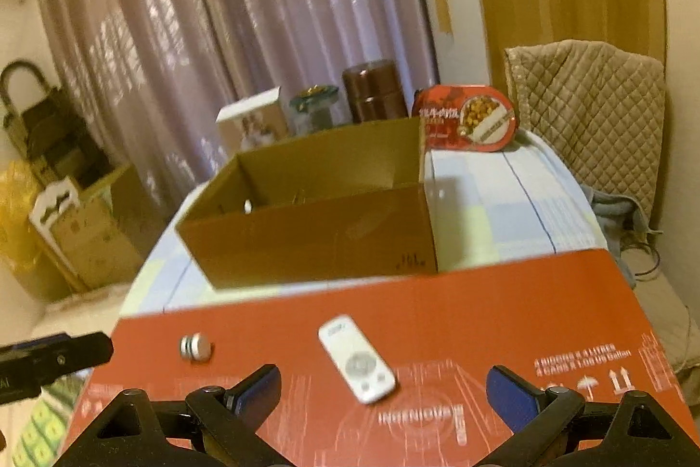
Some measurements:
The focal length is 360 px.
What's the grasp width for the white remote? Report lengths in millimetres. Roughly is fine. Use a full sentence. A grasp on the white remote requires a jaw opening of about 43 mm.
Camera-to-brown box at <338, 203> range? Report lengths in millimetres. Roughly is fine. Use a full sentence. Measured from the camera, the brown box at <338, 203> is 379 mm away.
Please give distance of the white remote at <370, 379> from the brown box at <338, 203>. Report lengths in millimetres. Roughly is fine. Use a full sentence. A string stretched from the white remote at <370, 379> to the brown box at <338, 203> would measure 186 mm.
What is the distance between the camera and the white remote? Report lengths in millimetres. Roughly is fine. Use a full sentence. The camera is separated from the white remote by 342 mm.
